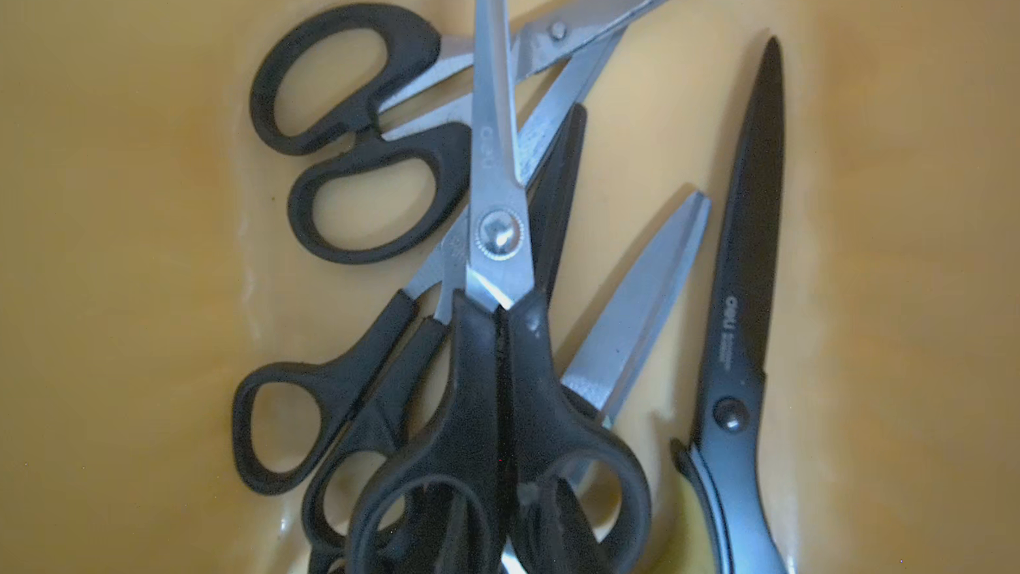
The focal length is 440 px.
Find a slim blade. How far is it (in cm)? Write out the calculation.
Position in the image: (601, 374)
Endpoints: (586, 400), (709, 201)
Size in the image = √((709 - 586)² + (400 - 201)²) = 234 px
Actual size ≈ 5.4 cm
Distance = focal length × actual size / size in the image = 440 × 5.4 / 234 = 10.2 cm
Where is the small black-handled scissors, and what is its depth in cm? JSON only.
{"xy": [427, 55], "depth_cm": 10.5}
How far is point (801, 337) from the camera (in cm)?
10.5
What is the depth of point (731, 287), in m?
0.099
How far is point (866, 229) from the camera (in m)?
0.099
